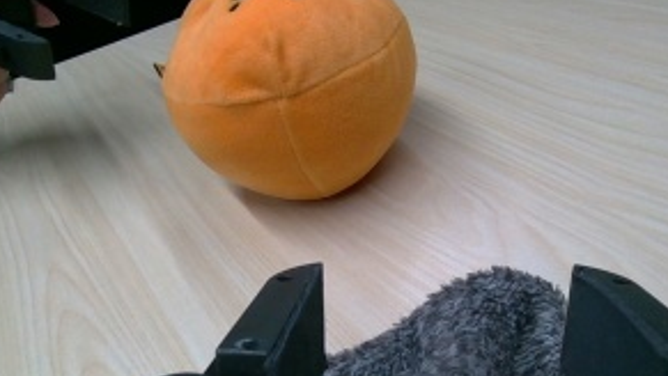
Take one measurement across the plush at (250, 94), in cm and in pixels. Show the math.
True span ≈ 11.5 cm
Endpoints: (164, 94), (412, 94)
Span in pixels = 412 - 164 = 248 px
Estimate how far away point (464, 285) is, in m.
0.175
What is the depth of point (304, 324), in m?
0.086
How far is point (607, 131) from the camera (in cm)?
27.8
